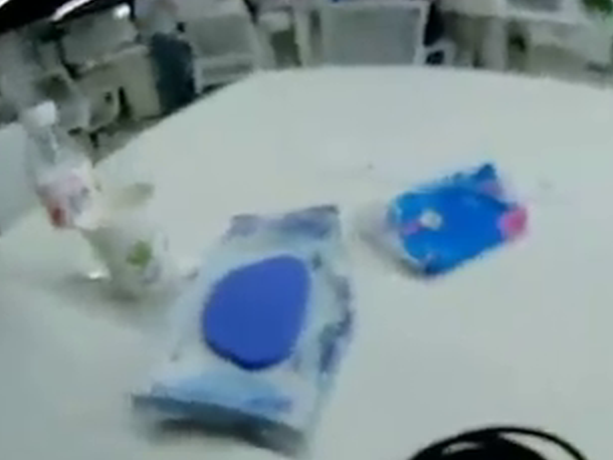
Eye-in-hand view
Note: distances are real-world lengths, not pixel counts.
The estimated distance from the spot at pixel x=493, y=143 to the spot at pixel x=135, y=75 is 419.2 cm.
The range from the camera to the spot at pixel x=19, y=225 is 55.3 cm.
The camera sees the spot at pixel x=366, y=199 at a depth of 42.5 cm.
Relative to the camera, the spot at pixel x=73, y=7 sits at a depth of 421.4 cm.
